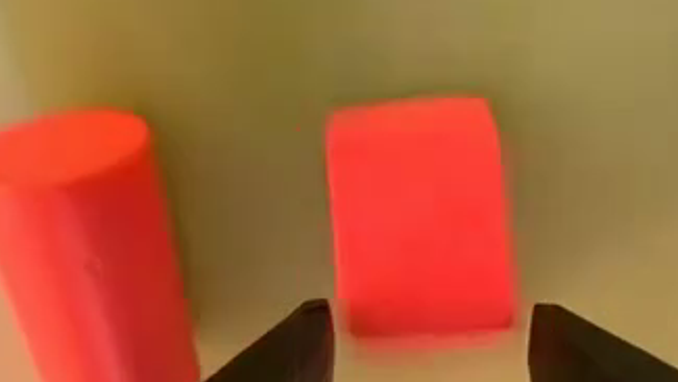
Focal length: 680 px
Going straight from the small orange-red cuboid block at pixel x=418, y=218 to the surface at x=80, y=94 covers 0.07 m.
From the lens, the surface at x=80, y=94 is about 0.12 m away.
Seen from the camera, the small orange-red cuboid block at pixel x=418, y=218 lies at a depth of 0.10 m.
In the real scene, the surface at x=603, y=207 and the surface at x=476, y=67 are separated by 0.04 m, point to point.
The camera is separated from the surface at x=149, y=287 by 0.12 m.
The surface at x=462, y=76 lies at a distance from the surface at x=633, y=266 of about 0.05 m.
